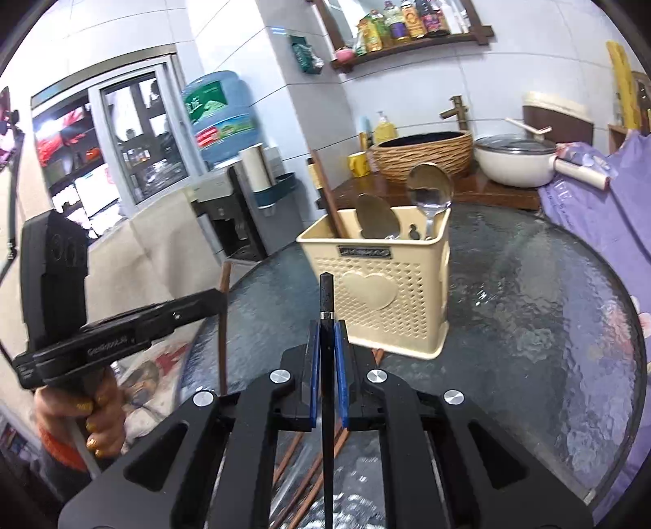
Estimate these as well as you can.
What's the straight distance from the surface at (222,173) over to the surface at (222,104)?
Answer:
29.1 cm.
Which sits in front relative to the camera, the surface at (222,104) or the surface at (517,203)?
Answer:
The surface at (517,203).
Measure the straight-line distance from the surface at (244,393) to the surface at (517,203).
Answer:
73.7 cm.
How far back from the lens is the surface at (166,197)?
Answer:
93.1 cm.
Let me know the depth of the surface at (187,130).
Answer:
96.8 cm.
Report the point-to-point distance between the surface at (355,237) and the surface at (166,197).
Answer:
101.7 cm.
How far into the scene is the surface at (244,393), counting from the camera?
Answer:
6.9 cm.
